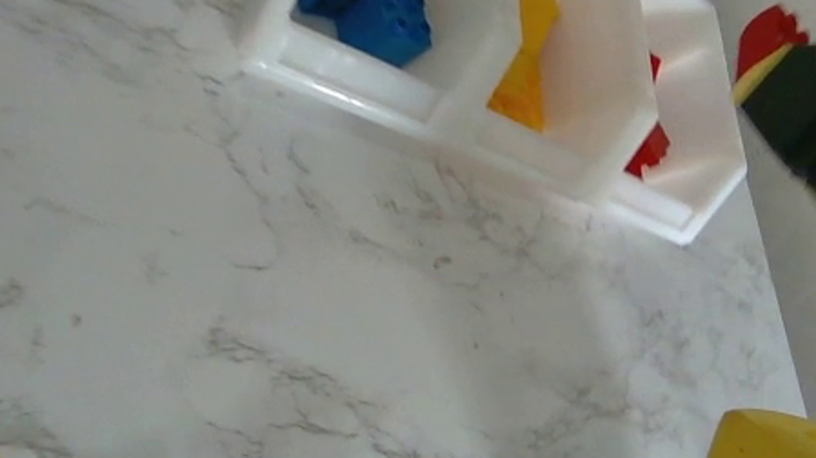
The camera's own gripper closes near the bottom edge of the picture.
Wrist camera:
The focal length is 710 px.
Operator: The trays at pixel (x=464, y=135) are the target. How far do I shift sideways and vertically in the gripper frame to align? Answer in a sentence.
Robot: Move the gripper 2.3 inches to the right and 3.0 inches down.
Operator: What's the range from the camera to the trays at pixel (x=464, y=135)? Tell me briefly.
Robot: About 15.0 inches from the camera.
